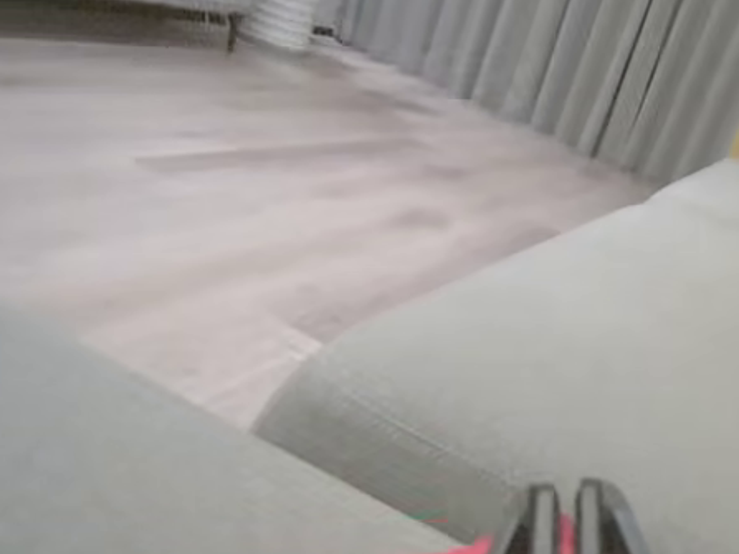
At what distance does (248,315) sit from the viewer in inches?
55.55

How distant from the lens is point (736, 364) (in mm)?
757

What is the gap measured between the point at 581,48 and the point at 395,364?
125.78 inches

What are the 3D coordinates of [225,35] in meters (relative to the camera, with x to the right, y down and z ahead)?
(-0.498, -0.865, 3.420)

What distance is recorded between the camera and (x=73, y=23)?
9.521 ft

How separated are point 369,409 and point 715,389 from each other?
1.054ft

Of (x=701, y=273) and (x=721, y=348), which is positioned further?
(x=701, y=273)

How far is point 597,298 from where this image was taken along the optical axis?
819mm

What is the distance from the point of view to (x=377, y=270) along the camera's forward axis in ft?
5.637

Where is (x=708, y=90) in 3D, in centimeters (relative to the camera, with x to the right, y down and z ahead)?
(135.3, -76.6, 327.4)

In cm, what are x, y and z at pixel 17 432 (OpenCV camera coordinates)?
(-15.8, 7.3, 40.6)

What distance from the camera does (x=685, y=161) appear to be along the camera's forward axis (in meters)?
3.368

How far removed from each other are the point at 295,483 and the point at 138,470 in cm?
7.3

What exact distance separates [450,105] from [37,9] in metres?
1.482

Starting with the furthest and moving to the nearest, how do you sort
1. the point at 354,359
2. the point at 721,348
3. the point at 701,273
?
the point at 701,273
the point at 721,348
the point at 354,359

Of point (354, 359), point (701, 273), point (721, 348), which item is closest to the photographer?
point (354, 359)

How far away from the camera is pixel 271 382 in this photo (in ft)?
4.014

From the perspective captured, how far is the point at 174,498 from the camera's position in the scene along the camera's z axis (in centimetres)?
38.3

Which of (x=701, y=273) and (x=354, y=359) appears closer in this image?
(x=354, y=359)

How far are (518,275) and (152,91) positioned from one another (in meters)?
1.806

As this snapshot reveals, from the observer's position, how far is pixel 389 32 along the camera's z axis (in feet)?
13.076

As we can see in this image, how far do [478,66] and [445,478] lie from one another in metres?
3.444
